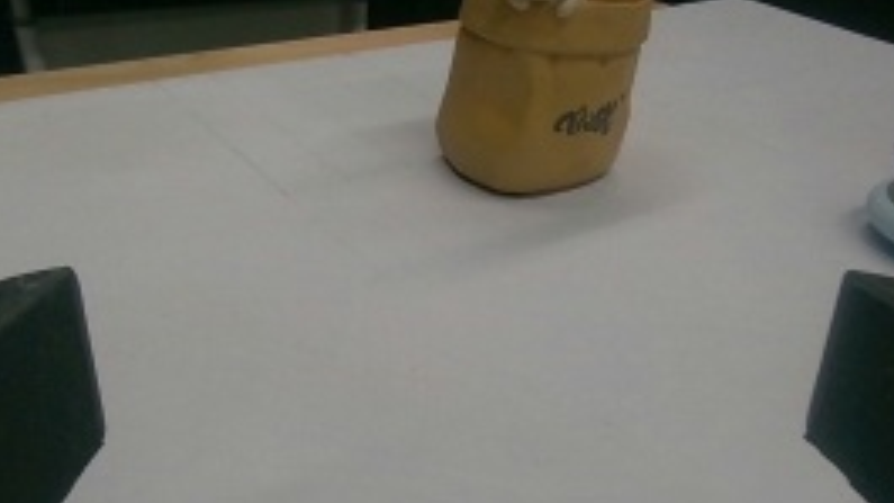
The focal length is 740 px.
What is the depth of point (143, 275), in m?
0.248
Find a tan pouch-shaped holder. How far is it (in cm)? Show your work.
Location: (538, 79)
Endpoints: (455, 46), (633, 84)
Span in pixels = √((633 − 455)² + (84 − 46)²) = 182 px
Physical span ≈ 7.6 cm
Depth = focal length × physical span / span in pixels = 740 × 7.6 / 182 = 30.9 cm
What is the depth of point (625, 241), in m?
0.290
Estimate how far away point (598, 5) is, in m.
0.275
